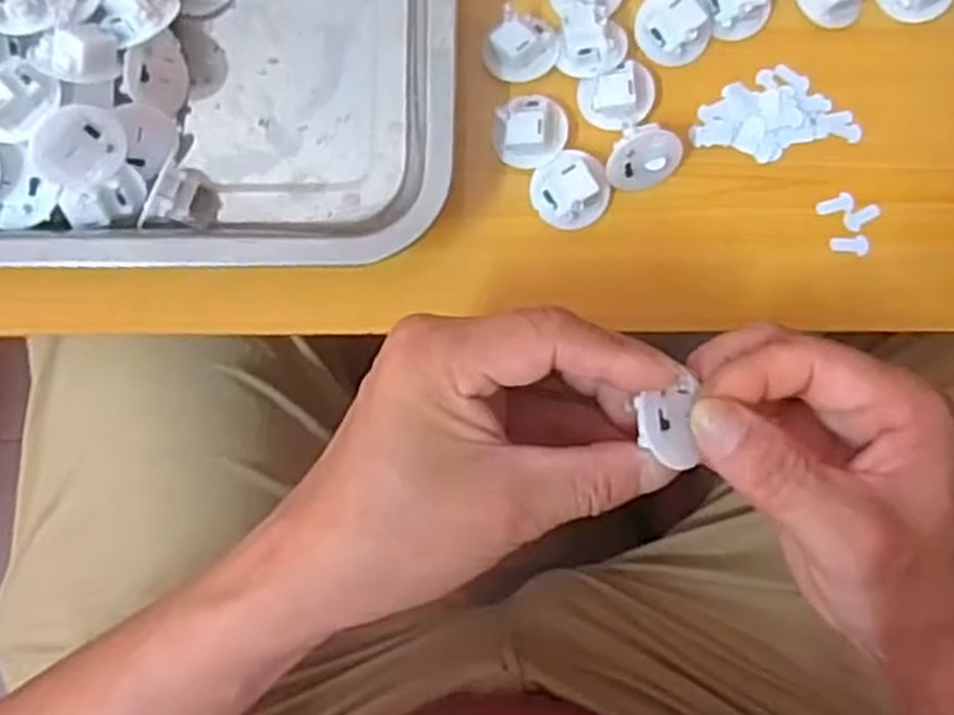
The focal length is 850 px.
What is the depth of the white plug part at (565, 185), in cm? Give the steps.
Endpoints: (529, 191), (611, 191)
Actual size ≈ 3.4 cm
Apparent size = 611 - 529 = 82 px
Depth = focal length * actual size / apparent size = 850 * 3.4 / 82 = 35.2 cm
